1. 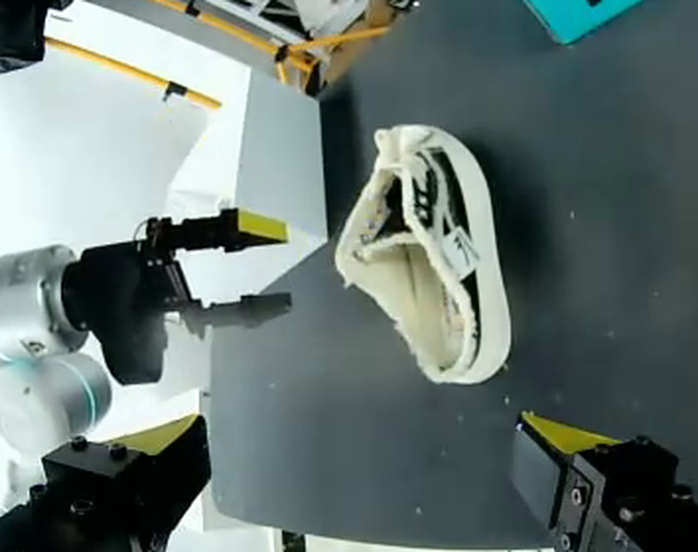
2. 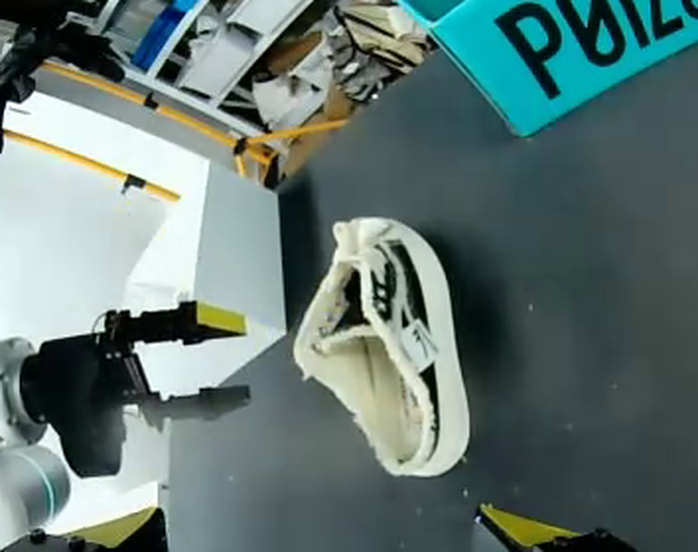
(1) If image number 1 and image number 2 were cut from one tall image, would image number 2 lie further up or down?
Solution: up
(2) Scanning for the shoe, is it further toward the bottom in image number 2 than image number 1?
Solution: yes
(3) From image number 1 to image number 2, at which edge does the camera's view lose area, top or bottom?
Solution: bottom
